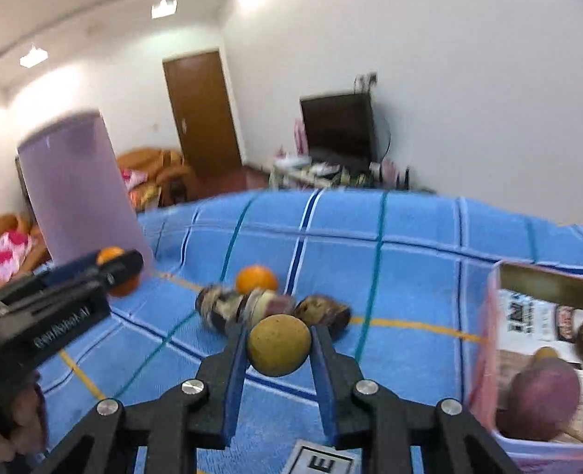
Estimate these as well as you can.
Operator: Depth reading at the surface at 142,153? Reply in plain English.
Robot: Maybe 3.42 m.
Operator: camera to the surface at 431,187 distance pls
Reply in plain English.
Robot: Looks like 1.42 m.
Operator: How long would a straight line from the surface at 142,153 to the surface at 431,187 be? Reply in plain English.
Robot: approx 3.55 m
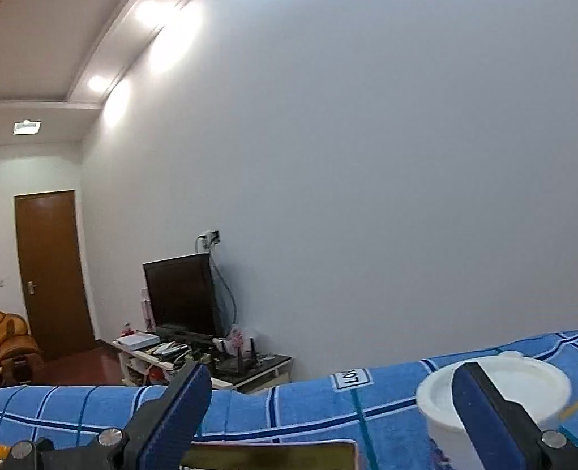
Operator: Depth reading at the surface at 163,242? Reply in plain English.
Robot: Maybe 2.34 m.
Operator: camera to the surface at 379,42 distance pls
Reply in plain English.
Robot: Looks like 1.18 m.
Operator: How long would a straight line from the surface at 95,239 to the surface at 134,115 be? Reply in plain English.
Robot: approx 1.58 m
